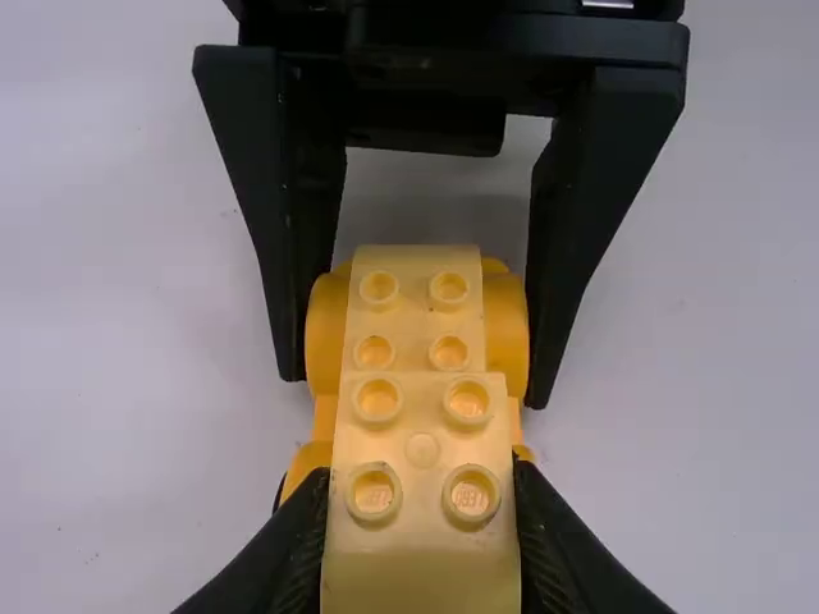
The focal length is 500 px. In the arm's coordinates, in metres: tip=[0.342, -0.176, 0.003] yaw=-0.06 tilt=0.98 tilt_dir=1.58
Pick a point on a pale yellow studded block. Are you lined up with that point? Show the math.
Pale yellow studded block: pixel (422, 563)
Spot straight below the gripper: (423, 493)
Gap right in the picture ≈ 0.001 m
Gap up in the picture ≈ -0.013 m
Picture right, in the arm's axes = (cos(yaw), sin(yaw)) = (cos(-0.06), sin(-0.06)) = (0.998, -0.060)
Picture up, in the arm's axes = (-sin(yaw), cos(yaw)) = (0.060, 0.998)
Move = gap right * picture right + gap up * picture up = 0.001 * (0.998, -0.060) + (-0.013) * (0.060, 0.998) = (0.000, -0.013) m
Target = tip + move = (0.342, -0.176) + (0.000, -0.013) = (0.342, -0.189) m
Distance to move = sqrt(0.000^2 + (-0.013)^2) = 0.013 m
Lined up (within 0.02 m)? 0.013 < 0.02, so yes
